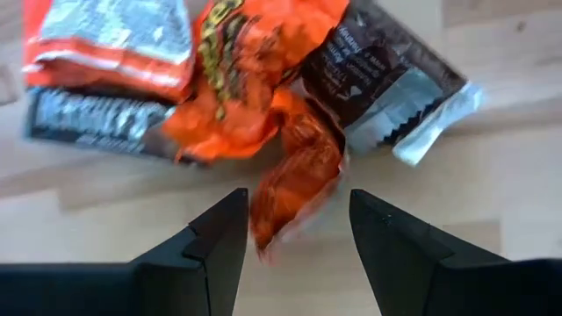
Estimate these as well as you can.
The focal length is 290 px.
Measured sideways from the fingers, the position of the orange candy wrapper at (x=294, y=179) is 5 millimetres left.
